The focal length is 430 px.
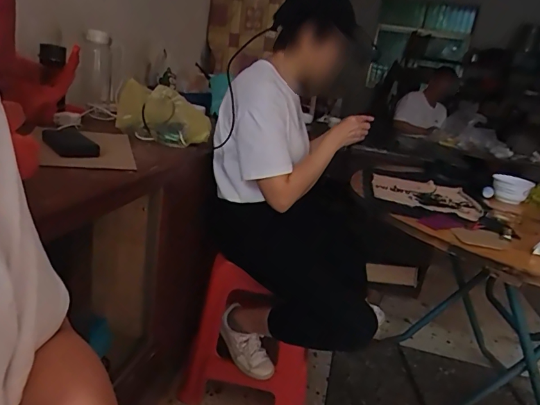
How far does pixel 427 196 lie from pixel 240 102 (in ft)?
2.074

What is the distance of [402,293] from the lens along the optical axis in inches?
80.59

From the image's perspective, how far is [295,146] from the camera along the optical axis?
1114 millimetres

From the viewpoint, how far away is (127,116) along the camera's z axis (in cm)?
111.6

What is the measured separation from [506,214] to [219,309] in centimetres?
83.9

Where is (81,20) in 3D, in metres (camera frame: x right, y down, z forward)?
(-0.546, -0.529, 1.240)

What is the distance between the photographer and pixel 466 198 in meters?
1.223

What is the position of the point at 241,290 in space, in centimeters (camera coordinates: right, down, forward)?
(-8.4, 25.9, 125.6)

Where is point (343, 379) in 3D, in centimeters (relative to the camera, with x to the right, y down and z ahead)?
(26.7, 64.4, 155.2)

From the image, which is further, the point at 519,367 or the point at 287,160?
the point at 519,367

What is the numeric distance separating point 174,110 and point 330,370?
1.093 meters

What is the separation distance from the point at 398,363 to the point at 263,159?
3.491 feet

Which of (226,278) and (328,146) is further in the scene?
(226,278)

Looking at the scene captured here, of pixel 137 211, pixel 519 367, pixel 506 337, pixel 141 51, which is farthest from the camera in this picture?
pixel 506 337

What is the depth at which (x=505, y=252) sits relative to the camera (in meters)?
0.877

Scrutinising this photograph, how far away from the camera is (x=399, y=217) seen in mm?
971

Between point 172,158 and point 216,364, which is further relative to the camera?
point 216,364

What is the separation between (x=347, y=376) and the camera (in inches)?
61.19

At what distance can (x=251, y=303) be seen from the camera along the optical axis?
124.5cm

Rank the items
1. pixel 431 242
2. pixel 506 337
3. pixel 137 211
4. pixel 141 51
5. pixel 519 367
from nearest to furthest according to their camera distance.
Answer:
pixel 431 242
pixel 137 211
pixel 519 367
pixel 141 51
pixel 506 337

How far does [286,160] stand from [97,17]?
2.406ft

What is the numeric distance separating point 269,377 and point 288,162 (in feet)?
2.074

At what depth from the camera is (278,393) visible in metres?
1.272
